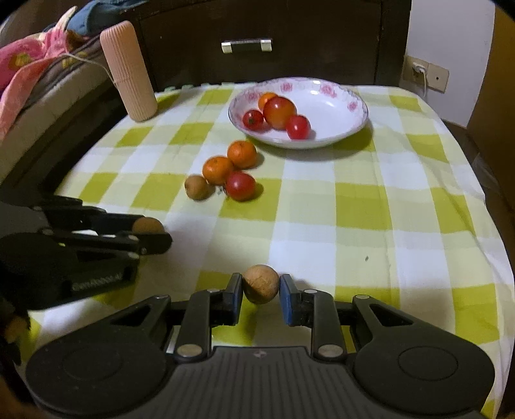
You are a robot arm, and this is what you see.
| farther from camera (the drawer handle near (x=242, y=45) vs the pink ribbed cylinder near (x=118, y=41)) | drawer handle |
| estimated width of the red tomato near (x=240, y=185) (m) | 0.03 |
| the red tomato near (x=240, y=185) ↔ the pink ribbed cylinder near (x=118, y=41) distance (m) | 0.31 |
